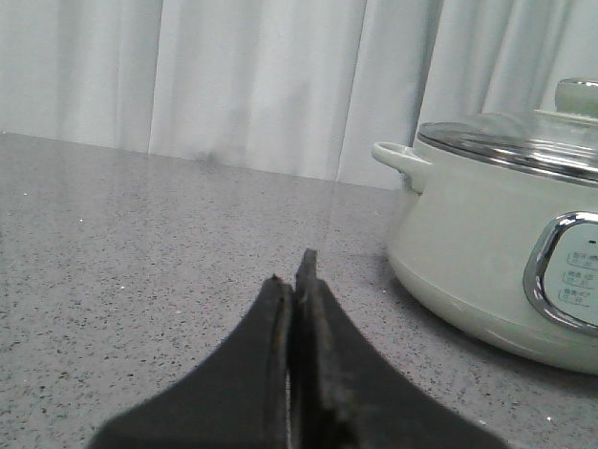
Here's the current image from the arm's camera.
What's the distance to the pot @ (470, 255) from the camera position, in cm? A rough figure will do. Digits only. 32
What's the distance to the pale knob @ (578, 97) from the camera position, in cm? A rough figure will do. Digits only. 35
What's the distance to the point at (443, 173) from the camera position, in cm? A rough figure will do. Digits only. 33
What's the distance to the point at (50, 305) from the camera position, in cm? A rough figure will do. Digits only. 31
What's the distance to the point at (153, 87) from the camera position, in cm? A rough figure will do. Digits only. 75
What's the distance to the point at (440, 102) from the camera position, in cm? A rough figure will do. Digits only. 74
